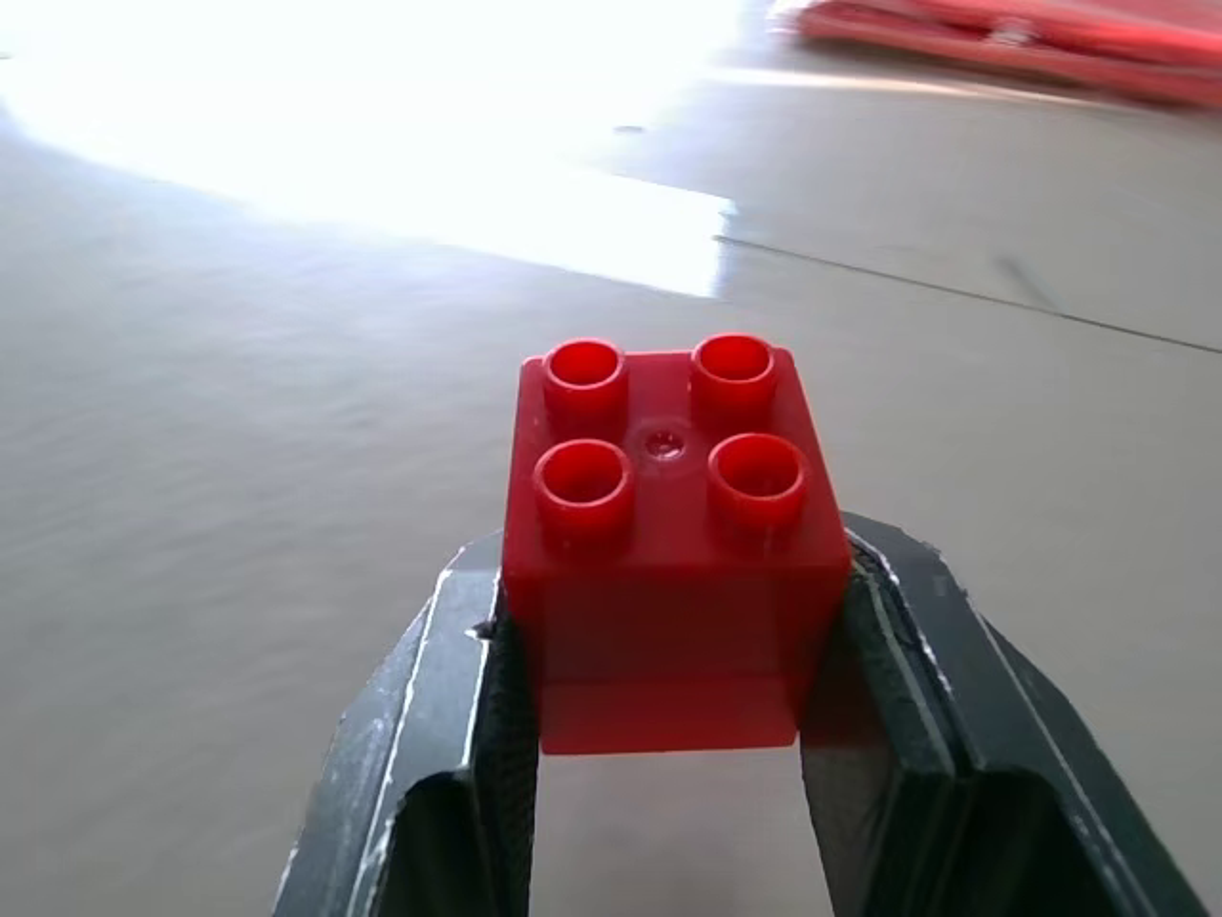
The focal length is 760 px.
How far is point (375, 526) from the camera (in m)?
0.140
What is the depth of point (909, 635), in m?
0.065
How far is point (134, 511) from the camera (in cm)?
14.3
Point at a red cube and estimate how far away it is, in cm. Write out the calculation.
Location: (667, 554)
Endpoints: (505, 551), (847, 537)
Apparent size = √((847 - 505)² + (551 - 537)²) = 342 px
Actual size ≈ 3.2 cm
Depth = focal length × actual size / apparent size = 760 × 3.2 / 342 = 7.1 cm
